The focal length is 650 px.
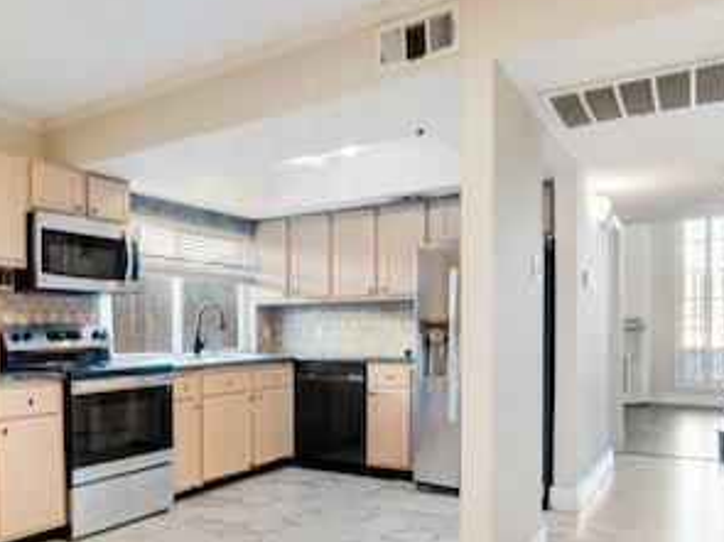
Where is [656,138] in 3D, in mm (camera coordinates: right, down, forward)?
(1516, -678, 3802)

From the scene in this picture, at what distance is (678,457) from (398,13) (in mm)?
4876

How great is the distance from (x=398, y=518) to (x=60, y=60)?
10.4ft

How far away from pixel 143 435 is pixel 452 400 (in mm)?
1991

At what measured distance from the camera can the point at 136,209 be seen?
15.7ft

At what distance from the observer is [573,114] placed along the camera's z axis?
3349 mm

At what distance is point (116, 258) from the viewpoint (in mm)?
4059

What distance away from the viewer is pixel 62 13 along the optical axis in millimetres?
2686

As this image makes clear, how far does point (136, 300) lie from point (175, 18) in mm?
2550

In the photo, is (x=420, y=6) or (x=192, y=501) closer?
(x=420, y=6)

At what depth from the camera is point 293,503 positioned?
407 cm

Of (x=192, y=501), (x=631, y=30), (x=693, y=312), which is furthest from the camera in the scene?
(x=693, y=312)

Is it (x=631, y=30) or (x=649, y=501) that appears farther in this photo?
(x=649, y=501)

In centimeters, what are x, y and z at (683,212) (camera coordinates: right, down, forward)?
(276, -48, 630)

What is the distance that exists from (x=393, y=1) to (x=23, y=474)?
2.81 meters

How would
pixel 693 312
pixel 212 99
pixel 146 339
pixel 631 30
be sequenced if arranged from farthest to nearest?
1. pixel 693 312
2. pixel 146 339
3. pixel 212 99
4. pixel 631 30

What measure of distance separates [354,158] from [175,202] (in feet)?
4.84

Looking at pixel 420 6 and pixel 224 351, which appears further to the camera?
pixel 224 351

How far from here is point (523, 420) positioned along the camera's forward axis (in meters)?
3.01

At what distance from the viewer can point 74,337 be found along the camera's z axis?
3.92 metres

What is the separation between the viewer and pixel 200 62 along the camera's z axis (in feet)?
10.7

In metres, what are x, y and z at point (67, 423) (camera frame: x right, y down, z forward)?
(-1.60, 0.83, 3.23)

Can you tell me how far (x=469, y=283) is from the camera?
2.66m
